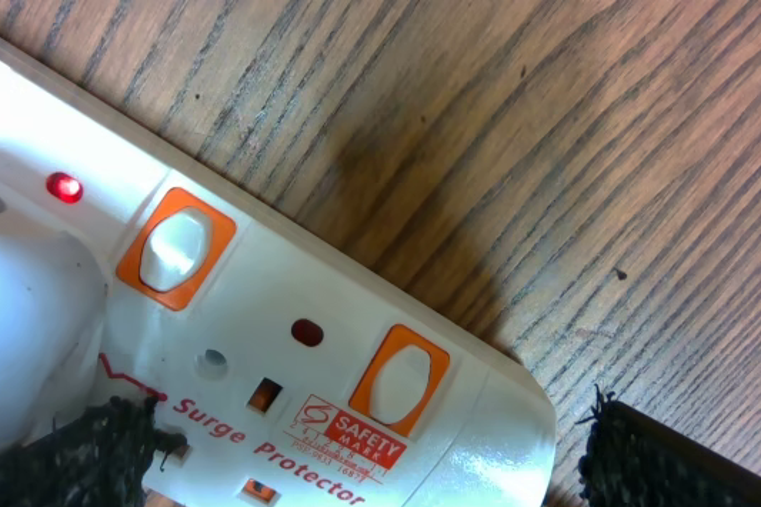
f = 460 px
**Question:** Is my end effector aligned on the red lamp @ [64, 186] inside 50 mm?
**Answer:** Nope

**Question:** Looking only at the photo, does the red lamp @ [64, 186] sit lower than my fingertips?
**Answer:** Nope.

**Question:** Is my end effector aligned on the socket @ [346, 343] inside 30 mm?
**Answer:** Yep

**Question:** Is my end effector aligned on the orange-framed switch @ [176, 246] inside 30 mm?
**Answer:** Nope

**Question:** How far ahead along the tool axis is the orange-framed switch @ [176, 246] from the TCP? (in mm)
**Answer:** 15 mm or so.

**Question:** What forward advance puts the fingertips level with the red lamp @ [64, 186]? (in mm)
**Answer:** Around 15 mm to go.

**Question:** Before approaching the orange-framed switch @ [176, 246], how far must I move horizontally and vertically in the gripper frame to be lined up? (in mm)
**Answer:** Move 40 mm left and 33 mm up.

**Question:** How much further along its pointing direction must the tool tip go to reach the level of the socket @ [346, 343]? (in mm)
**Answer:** That'd be 12 mm.

